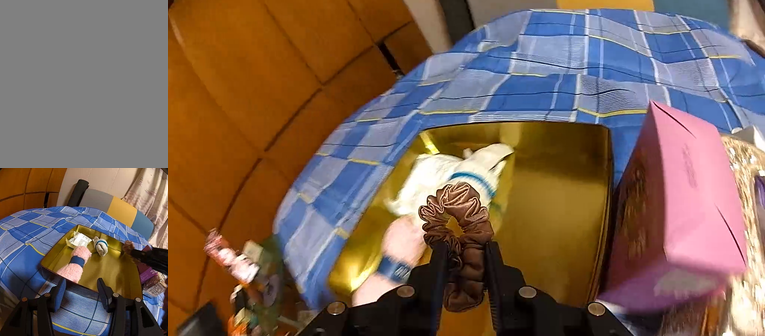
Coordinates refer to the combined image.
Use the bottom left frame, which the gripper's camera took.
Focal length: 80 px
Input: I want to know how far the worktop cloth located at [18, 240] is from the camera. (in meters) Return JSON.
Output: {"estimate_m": 0.233}
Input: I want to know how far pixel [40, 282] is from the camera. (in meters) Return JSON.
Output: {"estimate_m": 0.160}
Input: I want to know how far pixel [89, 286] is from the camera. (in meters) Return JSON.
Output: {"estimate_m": 0.195}
